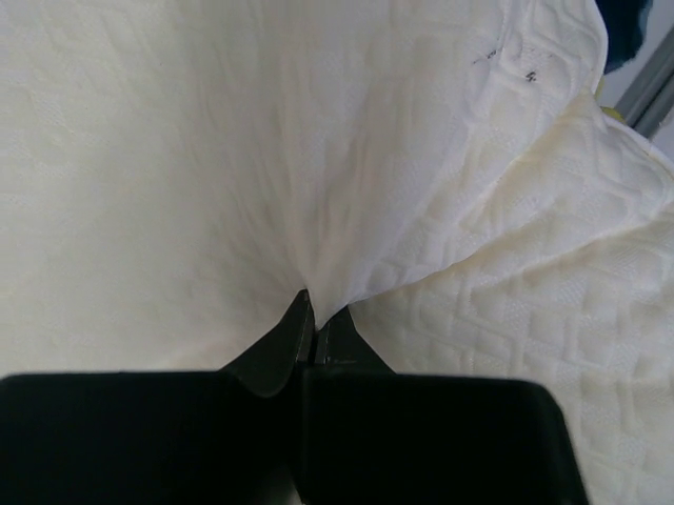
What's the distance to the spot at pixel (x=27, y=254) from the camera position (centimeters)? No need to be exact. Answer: About 16 cm.
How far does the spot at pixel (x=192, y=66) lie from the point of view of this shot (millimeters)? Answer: Its depth is about 152 mm.
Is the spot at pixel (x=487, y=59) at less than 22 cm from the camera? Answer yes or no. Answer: Yes
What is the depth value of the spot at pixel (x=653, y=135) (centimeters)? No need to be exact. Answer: About 32 cm.
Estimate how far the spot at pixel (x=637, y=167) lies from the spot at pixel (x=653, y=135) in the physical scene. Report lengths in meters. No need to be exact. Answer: About 0.26 m, straight-line.
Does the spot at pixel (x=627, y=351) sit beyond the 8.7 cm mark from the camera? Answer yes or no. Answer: Yes
